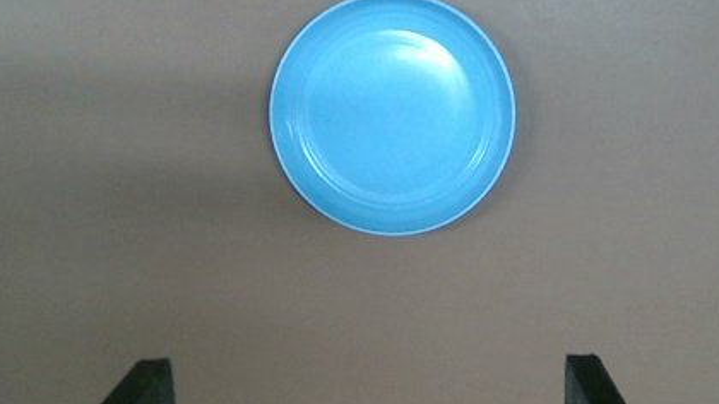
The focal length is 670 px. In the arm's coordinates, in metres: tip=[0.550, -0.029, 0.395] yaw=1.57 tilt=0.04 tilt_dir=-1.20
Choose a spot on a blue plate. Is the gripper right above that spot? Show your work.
Blue plate: pixel (392, 113)
Spot straight below the gripper: (416, 134)
Error right in the picture ≈ -0.019 m
Error up in the picture ≈ 0.018 m
Picture right, in the arm's axes = (cos(yaw), sin(yaw)) = (cos(1.57), sin(1.57)) = (0.001, 1.000)
Picture up, in the arm's axes = (-sin(yaw), cos(yaw)) = (-1.000, 0.001)
Move = error right × picture right + error up × picture up = -0.019 × (0.001, 1.000) + 0.018 × (-1.000, 0.001) = (-0.018, -0.019) m
Goal = tip + move = (0.550, -0.029) + (-0.018, -0.019) = (0.532, -0.048) m
Distance to move = √((-0.018)² + (-0.019)²) = 0.026 m
Lined up (within 0.02 m)? 0.026 ≥ 0.02, so no
